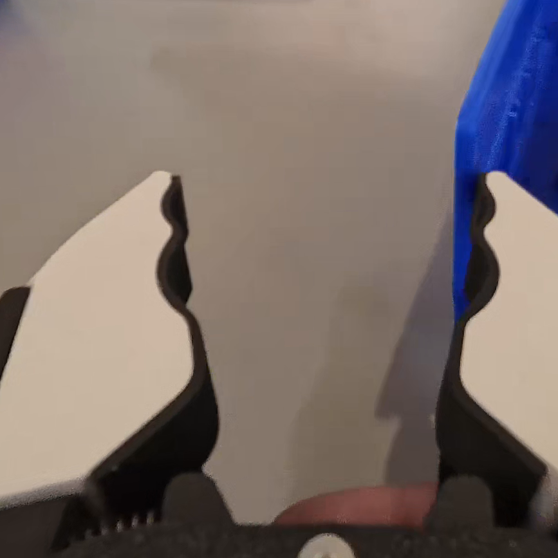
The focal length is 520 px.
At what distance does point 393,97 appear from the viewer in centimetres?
29.3

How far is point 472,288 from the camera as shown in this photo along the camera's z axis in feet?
0.33

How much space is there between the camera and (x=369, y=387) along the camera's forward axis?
19.5cm

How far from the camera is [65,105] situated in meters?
0.35

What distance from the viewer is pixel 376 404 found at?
19.1 centimetres

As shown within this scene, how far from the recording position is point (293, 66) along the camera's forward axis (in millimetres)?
332

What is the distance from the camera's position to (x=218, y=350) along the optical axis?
21.8 centimetres

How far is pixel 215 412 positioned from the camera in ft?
0.28
